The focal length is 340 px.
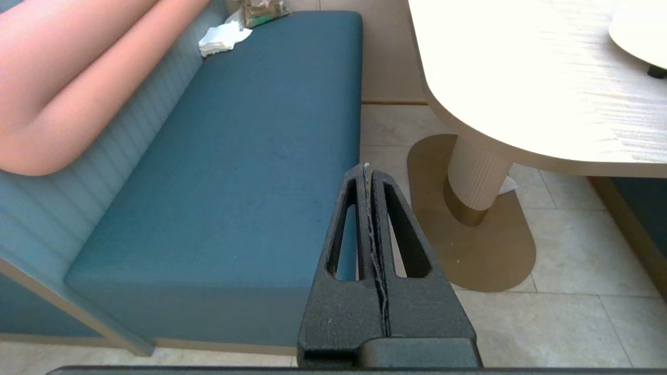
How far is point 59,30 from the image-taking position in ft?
1.766

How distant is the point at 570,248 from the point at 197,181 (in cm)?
121.9

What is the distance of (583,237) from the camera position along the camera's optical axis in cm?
121.0

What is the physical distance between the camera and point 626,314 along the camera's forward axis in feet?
3.378

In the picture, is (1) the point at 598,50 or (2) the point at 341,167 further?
(2) the point at 341,167

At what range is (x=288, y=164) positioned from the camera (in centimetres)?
74.7

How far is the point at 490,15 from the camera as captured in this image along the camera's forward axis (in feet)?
1.884

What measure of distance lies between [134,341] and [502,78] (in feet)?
2.954

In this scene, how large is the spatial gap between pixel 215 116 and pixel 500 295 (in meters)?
1.003

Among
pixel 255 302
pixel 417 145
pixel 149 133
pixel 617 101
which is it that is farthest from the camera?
pixel 417 145

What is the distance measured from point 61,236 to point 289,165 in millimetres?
423

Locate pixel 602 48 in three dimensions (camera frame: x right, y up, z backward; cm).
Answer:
(38.5, 20.5, -49.4)

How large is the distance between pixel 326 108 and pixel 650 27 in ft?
2.010

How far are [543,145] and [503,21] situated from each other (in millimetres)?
320

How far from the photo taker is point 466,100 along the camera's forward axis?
1.308ft

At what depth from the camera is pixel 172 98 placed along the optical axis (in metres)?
0.934

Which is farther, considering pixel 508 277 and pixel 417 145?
pixel 417 145

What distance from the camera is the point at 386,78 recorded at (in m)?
1.669

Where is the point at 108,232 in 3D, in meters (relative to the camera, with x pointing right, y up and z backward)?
(-0.425, -0.079, -0.641)

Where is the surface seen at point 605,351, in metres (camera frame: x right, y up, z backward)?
(0.765, -0.455, -0.967)

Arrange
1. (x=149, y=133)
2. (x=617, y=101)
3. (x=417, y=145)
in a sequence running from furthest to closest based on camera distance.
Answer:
1. (x=417, y=145)
2. (x=149, y=133)
3. (x=617, y=101)

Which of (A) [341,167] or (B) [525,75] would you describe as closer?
(B) [525,75]

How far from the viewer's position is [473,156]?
102.4 centimetres
